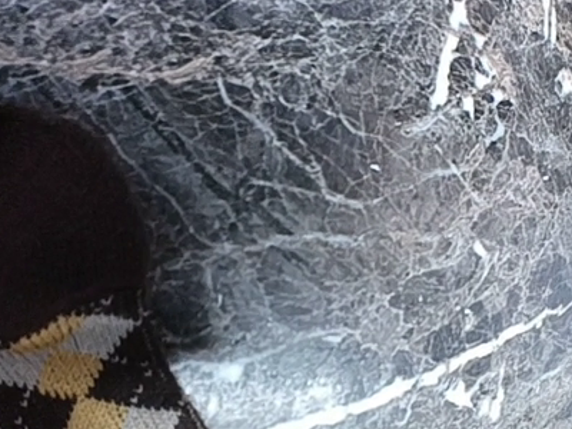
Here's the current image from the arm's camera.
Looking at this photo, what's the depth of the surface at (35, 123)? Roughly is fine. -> 0.08 m
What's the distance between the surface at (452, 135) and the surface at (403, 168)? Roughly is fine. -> 0.02 m
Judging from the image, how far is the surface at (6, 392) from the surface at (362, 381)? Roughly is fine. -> 0.10 m
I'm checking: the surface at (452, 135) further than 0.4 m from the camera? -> No
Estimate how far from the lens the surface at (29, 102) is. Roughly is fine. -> 0.09 m
